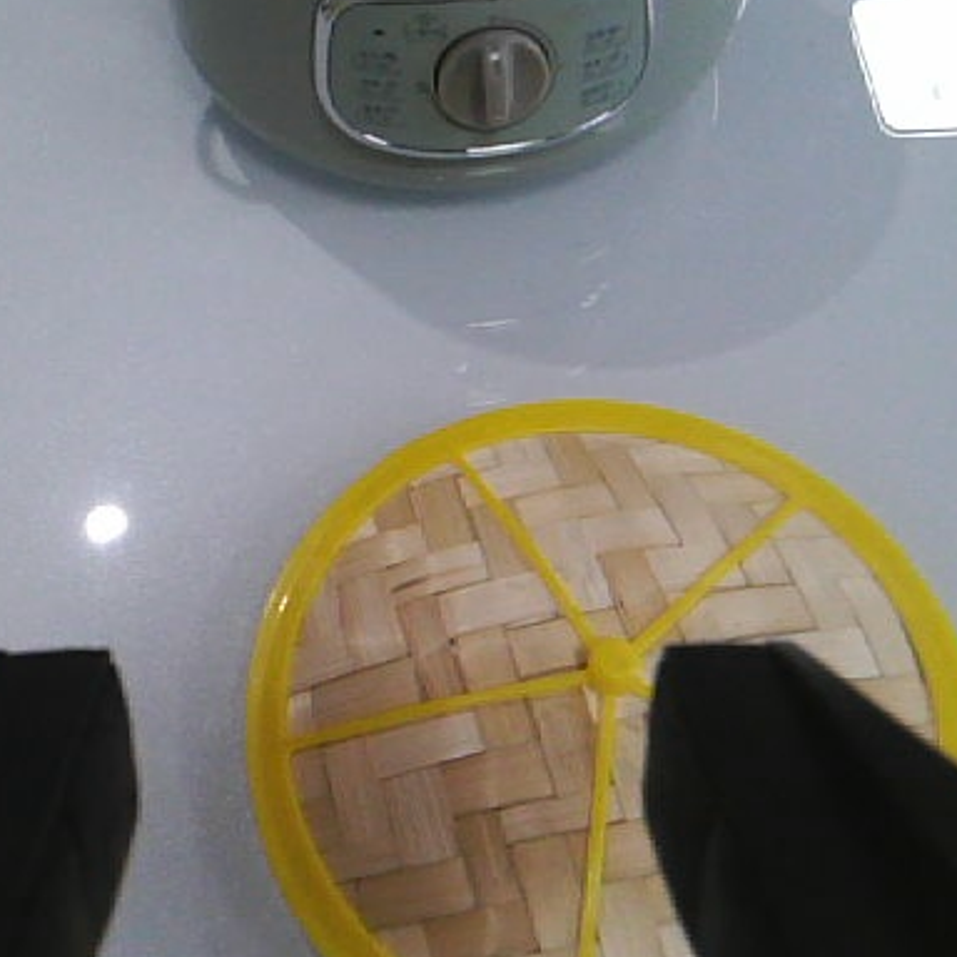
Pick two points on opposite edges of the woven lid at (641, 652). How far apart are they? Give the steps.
Real size ≈ 22.0 cm
Opposite edges: (324, 956), (823, 479)
Apparent size = sqrt((823 - 324)^2 + (956 - 479)^2) = 690 px
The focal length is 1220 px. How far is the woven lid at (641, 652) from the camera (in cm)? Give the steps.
Distance = focal length * real size / apparent size = 1220 * 22.0 / 690 = 38.9 cm
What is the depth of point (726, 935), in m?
0.088
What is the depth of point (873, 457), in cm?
43.9
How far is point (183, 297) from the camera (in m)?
0.497
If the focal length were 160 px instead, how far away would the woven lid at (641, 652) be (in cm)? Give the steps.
Distance = focal length * real size / apparent size = 160 * 22.0 / 690 = 5.1 cm
